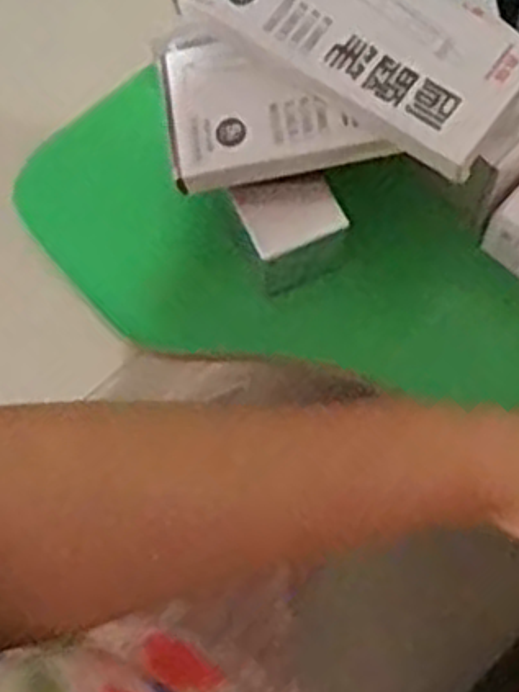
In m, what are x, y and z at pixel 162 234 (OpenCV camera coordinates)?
(-0.048, -0.056, 0.542)

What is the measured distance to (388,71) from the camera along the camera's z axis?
44.7cm

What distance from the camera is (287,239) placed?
48.4cm

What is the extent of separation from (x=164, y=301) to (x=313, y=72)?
15.0 cm

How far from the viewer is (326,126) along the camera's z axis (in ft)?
1.54

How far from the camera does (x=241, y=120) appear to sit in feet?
1.54

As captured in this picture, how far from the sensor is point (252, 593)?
644 mm

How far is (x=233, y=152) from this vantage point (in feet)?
1.54

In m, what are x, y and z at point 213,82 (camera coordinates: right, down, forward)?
(-0.020, -0.117, 0.478)

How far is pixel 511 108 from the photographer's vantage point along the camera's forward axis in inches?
17.96

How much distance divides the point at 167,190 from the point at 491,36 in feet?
0.57

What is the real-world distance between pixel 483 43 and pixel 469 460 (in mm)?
172

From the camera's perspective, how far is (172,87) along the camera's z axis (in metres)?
0.48

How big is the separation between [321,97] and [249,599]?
0.31 metres

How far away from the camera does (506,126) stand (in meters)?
0.46

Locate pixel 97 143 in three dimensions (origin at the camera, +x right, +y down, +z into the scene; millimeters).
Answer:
(-79, -99, 526)

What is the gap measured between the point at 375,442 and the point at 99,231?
18.5 centimetres
